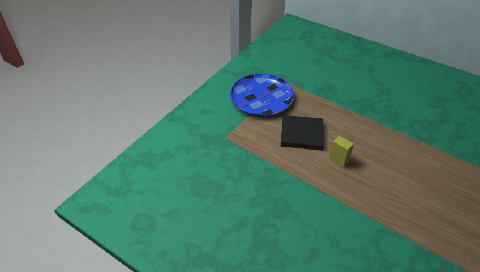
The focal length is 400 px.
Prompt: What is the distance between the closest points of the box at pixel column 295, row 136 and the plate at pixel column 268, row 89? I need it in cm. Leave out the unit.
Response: 1.3

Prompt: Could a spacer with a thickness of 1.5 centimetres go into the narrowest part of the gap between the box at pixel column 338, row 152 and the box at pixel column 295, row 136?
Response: Yes.

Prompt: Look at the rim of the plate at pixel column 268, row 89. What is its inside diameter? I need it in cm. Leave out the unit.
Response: 19.0

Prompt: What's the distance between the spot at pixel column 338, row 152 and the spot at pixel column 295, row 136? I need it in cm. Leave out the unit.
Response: 13.1

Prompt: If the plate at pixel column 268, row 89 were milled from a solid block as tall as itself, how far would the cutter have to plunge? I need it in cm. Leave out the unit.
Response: 1.9

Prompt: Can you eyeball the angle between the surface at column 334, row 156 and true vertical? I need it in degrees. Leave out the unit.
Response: 0

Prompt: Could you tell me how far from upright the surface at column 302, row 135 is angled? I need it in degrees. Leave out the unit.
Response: 90

